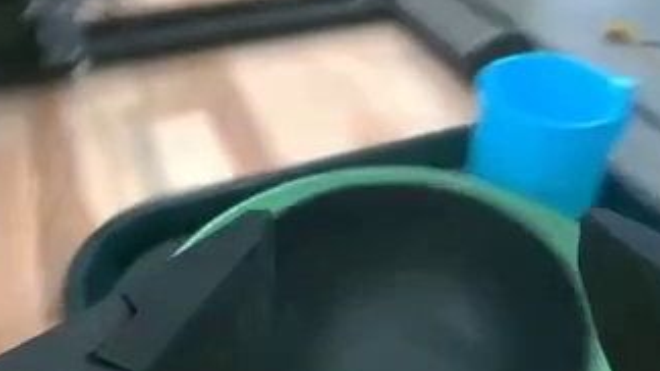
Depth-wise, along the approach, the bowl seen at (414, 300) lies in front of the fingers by 0.170 m.
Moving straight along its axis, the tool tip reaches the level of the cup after 0.251 m.
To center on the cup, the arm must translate right.
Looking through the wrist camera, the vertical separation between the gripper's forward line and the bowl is 0.137 m down.
